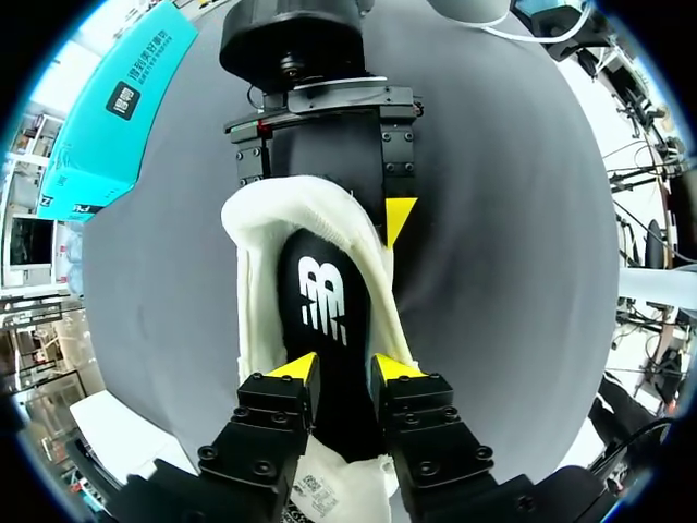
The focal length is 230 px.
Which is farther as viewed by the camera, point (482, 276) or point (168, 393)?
point (168, 393)

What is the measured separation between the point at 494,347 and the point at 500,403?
7.4 centimetres

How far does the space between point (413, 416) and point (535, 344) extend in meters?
0.19

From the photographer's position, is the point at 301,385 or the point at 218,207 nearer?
the point at 301,385

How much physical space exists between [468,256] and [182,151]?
1.072 ft

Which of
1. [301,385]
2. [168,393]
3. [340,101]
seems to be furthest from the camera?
[168,393]

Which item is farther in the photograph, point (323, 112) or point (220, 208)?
point (220, 208)

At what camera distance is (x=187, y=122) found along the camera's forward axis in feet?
0.65

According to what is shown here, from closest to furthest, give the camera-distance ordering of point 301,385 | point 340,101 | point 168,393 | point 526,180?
1. point 301,385
2. point 340,101
3. point 526,180
4. point 168,393

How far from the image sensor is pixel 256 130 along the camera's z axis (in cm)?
12.9

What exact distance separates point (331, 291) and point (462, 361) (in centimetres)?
13.2

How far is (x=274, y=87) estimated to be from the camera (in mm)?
109

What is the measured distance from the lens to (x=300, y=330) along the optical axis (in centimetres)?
15.2

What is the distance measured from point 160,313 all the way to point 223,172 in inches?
7.14

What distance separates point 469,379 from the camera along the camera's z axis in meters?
0.17

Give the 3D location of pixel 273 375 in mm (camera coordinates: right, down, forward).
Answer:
(-31, 47, 88)

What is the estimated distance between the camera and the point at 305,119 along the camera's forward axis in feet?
0.44

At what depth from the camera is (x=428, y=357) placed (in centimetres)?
17.5

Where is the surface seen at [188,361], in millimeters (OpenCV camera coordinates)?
(-181, 108, 203)

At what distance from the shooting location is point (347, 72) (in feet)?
0.33

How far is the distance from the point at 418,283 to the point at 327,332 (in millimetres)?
80

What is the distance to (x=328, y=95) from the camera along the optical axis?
0.11 metres

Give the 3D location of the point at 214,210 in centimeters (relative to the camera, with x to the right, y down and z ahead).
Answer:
(-13.0, -5.5, 19.4)
